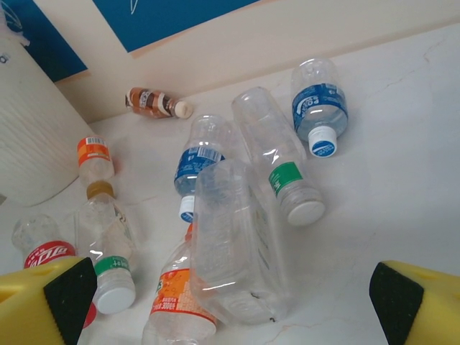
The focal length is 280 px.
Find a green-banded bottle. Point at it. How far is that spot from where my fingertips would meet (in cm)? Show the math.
Where the fingertips would meet: at (232, 273), depth ≈ 9.4 cm
Green-banded bottle: at (284, 173), depth ≈ 29.3 cm
Ahead = object depth - fingertip depth = 29.3 - 9.4 = 19.9 cm
Right of the fingertips ≈ 5.6 cm
Down from the fingertips ≈ -3.3 cm
Total distance = √(ahead² + right² + down²) = √(19.9² + 5.6² + (-3.3)²) = 20.9 cm
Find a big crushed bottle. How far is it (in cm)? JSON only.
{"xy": [233, 245], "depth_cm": 21.5}
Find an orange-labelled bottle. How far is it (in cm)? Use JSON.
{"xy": [176, 305], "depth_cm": 23.4}
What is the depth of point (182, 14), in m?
0.500
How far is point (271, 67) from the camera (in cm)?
53.8
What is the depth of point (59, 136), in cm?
54.0
